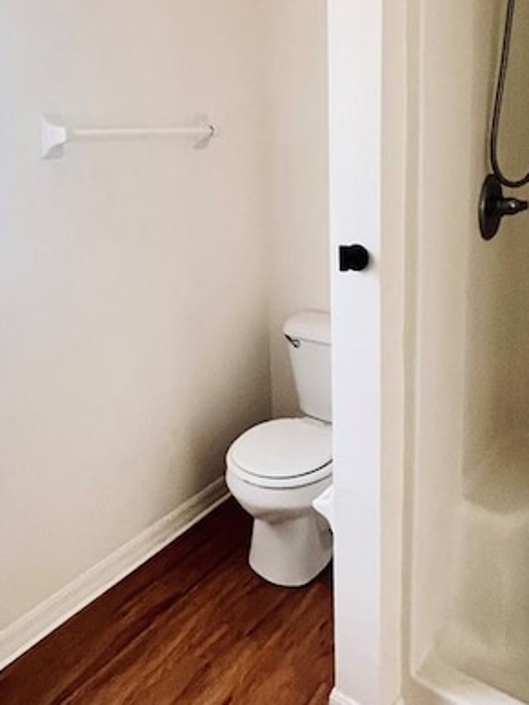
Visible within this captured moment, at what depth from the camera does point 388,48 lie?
1.13 metres

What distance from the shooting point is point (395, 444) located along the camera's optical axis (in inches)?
57.1

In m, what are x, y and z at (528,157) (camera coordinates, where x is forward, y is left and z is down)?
(1.90, -0.81, -0.62)

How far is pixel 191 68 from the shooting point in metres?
1.96

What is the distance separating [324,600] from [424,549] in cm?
58

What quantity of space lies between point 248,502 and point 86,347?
0.67m

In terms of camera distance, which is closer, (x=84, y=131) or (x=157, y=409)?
(x=84, y=131)

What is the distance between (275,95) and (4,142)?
1145 mm

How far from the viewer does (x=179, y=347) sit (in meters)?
2.20

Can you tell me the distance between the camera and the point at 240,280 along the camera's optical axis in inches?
94.6

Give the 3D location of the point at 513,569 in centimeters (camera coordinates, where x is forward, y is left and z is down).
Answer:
(176, -62, 52)

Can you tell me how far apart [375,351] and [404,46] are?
619 mm

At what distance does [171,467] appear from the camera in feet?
7.50

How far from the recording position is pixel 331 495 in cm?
155

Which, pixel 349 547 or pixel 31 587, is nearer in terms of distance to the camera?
pixel 349 547

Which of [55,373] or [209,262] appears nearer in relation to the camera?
[55,373]

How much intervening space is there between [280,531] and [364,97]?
4.58 ft

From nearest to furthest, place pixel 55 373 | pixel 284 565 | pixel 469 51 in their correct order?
pixel 469 51 → pixel 55 373 → pixel 284 565

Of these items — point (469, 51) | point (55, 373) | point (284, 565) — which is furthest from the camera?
point (284, 565)

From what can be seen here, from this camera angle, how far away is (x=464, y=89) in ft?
4.70

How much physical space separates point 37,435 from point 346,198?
1.09 metres

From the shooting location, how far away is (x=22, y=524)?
180cm

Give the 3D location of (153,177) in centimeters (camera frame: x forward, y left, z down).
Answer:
(193, 36, -57)
